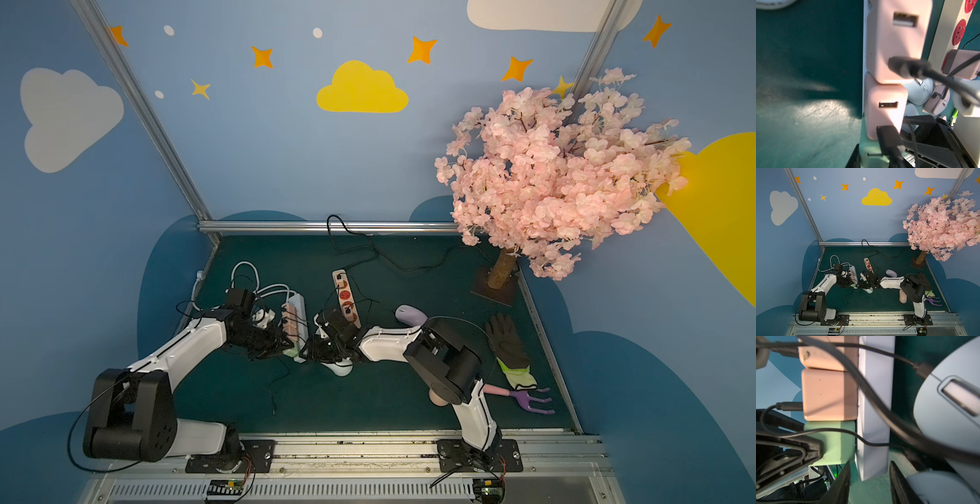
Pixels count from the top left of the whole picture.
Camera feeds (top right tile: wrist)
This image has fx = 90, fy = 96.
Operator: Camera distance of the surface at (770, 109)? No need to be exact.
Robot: 4 inches.
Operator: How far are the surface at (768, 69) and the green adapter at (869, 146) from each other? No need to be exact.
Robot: 4 inches.
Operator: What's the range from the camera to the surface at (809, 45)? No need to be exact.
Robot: 4 inches.
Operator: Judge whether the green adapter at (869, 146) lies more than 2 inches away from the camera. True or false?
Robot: True.
